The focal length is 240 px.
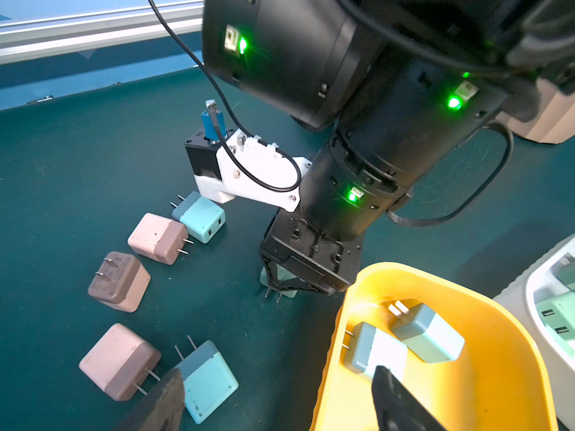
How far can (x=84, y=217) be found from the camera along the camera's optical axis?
0.263m

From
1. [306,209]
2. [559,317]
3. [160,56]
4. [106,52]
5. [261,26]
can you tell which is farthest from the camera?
[160,56]

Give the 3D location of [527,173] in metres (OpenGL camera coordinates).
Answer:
(0.374, 0.061, -0.394)

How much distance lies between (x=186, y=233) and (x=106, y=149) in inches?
6.93

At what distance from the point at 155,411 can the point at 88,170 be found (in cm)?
32.9

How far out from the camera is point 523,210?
0.352 m

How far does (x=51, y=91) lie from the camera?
36.2 centimetres

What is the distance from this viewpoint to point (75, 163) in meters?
0.298

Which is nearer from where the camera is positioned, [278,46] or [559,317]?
[278,46]

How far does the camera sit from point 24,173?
0.282m

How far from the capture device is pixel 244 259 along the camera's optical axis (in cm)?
26.2

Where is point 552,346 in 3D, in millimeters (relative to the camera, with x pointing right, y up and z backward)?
(215, -99, -197)

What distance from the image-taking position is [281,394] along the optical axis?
204 millimetres

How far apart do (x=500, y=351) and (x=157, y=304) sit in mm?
315

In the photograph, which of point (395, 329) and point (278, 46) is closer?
point (278, 46)

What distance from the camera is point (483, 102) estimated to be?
0.088 meters

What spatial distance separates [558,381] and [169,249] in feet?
1.177
